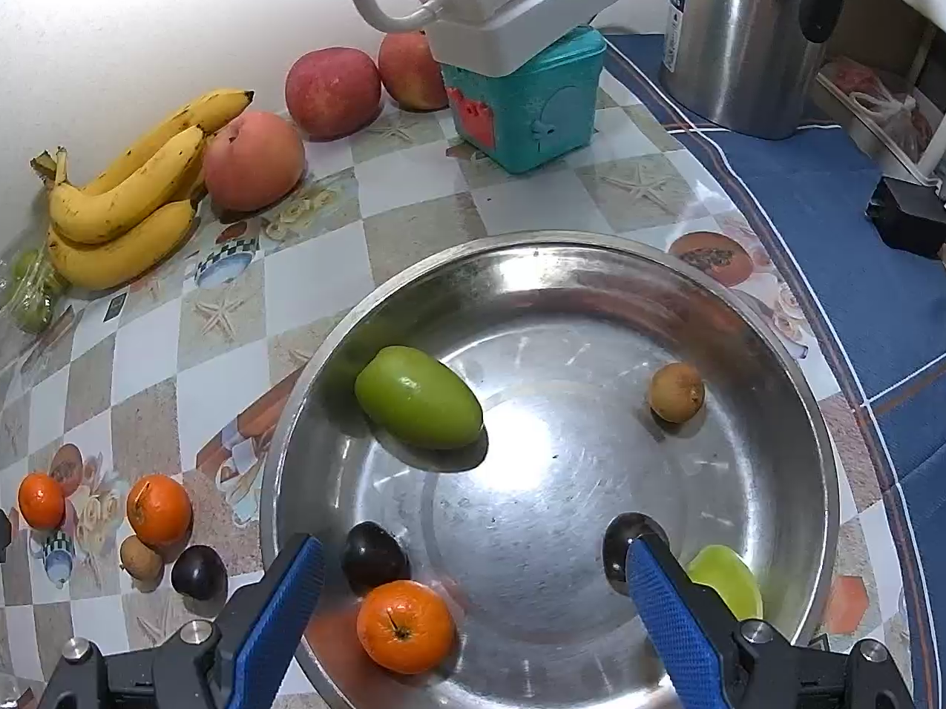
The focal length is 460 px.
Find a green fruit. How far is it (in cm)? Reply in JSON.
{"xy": [418, 397], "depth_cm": 17.8}
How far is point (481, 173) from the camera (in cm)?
25.4
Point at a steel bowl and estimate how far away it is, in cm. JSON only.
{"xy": [757, 353], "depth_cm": 16.9}
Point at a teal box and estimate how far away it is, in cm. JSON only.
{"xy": [534, 102], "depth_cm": 19.7}
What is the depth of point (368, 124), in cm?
29.1
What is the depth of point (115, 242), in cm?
25.0
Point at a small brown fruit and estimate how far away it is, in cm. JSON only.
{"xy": [677, 391], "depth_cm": 17.5}
